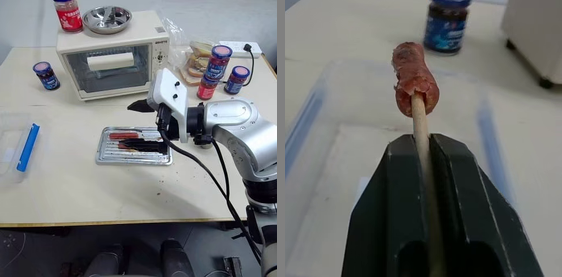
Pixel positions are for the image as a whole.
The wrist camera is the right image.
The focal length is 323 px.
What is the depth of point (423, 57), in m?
0.16
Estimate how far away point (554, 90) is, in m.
0.39
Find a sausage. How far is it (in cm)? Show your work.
Pixel: (414, 80)
Edge pixels: (397, 81), (433, 74)
Apparent size = sqrt((433 - 397)^2 + (81 - 74)^2) = 37 px
True size: about 1.5 cm
Distance = focal length * true size / apparent size = 323 * 1.5 / 37 = 13.1 cm
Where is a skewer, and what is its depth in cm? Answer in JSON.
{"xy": [420, 121], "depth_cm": 10.8}
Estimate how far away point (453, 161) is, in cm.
7.4
